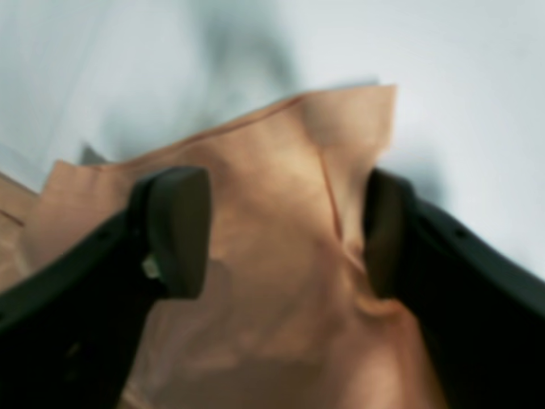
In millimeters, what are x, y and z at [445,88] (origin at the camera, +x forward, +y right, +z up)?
(144, 82, 55)

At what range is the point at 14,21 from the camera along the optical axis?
182 millimetres

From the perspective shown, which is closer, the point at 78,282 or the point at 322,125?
the point at 78,282

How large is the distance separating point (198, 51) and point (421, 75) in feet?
0.37

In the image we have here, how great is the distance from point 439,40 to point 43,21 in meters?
0.21

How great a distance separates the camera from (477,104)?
5.57 inches

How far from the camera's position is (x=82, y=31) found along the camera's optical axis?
0.573ft

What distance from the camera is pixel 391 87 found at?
0.483 ft

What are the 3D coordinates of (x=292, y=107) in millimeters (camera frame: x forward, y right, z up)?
(154, 10, 48)

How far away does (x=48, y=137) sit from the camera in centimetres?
18.6

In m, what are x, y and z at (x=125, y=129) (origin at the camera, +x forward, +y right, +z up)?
(0.176, -0.082, 0.042)

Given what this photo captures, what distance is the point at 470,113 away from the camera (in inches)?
5.61

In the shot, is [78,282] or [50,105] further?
[50,105]

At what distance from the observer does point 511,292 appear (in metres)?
0.05

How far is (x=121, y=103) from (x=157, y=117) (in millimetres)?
23

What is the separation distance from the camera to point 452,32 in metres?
0.14

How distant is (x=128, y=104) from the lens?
0.17 meters

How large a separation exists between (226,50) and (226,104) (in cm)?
2.7

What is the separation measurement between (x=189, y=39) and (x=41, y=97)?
3.82 inches

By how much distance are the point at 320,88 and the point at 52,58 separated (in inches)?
6.07
